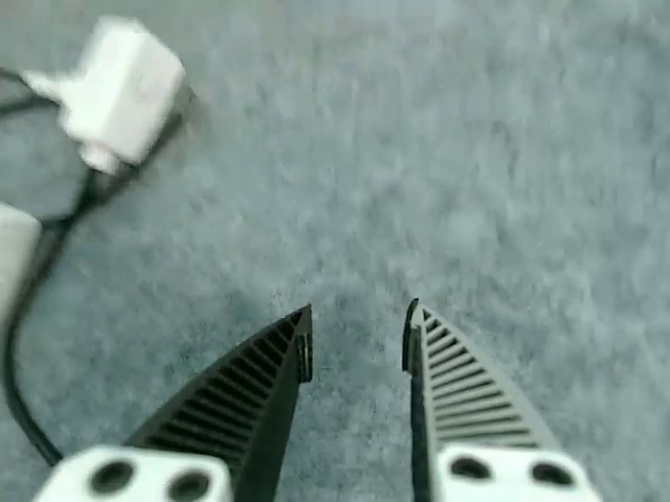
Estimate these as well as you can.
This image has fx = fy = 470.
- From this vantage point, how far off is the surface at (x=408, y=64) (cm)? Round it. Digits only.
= 18
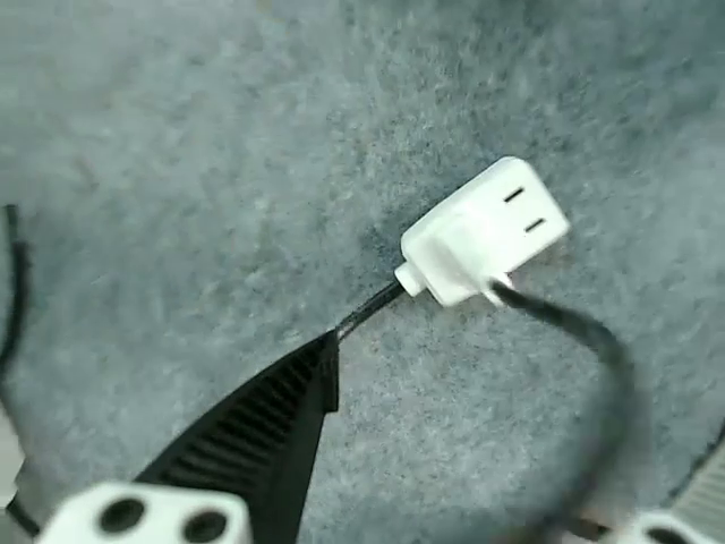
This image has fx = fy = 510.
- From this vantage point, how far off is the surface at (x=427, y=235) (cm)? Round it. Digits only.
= 16
